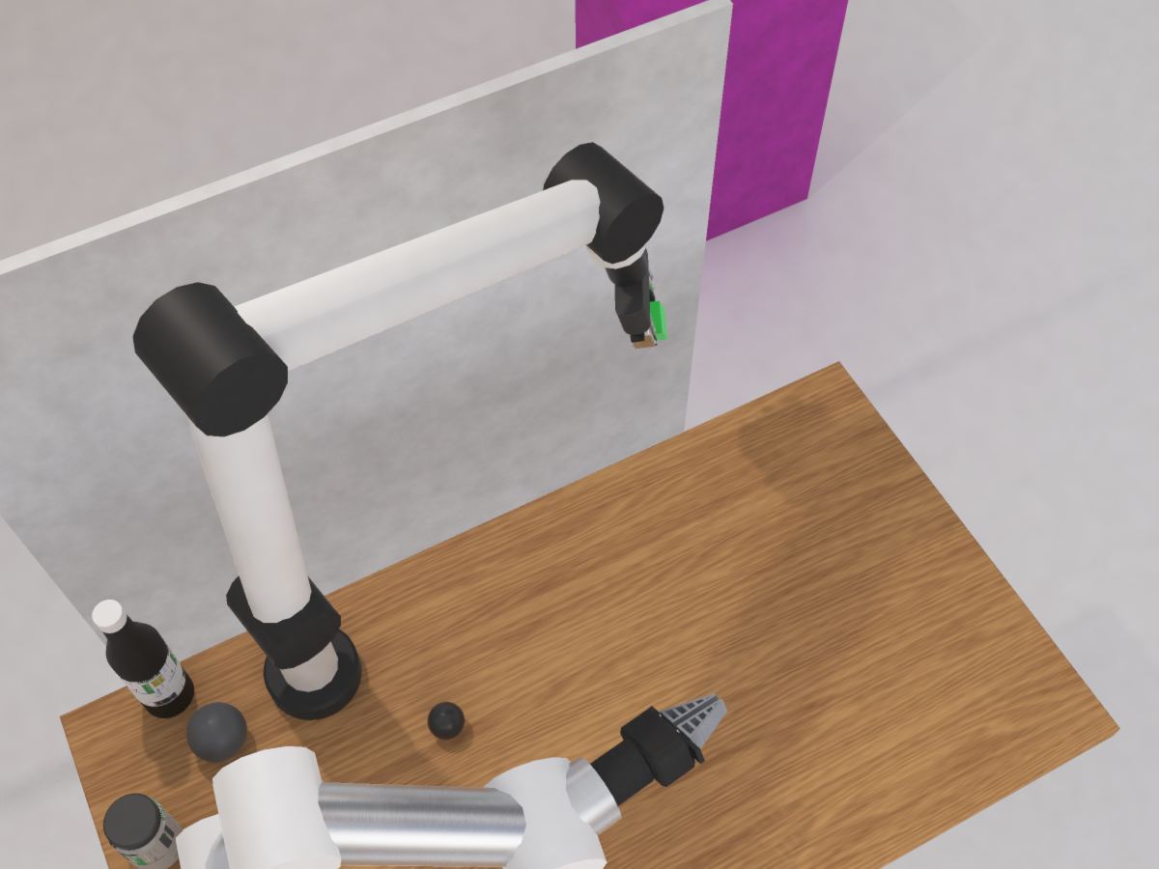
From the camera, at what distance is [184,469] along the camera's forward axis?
1882 mm

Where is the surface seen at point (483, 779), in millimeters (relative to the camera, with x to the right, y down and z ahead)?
(-109, 391, 1485)

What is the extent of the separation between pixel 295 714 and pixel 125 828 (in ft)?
0.743

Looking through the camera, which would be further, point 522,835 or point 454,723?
point 454,723

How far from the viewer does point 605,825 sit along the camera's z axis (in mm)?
1294

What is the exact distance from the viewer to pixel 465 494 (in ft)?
7.642

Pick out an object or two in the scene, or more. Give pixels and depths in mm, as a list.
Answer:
- jar (142, 831): 1354 mm

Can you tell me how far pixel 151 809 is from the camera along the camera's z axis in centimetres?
136.6

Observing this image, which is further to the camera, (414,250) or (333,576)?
(333,576)

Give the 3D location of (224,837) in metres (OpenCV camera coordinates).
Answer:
(-0.321, 0.365, 1.187)

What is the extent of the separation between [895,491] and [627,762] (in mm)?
571

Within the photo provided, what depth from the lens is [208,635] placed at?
2283 millimetres

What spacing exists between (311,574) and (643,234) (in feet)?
3.907

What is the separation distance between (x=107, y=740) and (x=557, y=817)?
58.0 centimetres

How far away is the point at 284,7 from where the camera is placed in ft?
11.533

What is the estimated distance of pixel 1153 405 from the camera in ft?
9.279

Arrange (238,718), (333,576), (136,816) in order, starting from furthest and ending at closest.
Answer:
(333,576) > (238,718) > (136,816)

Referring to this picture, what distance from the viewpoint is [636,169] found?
184.0cm
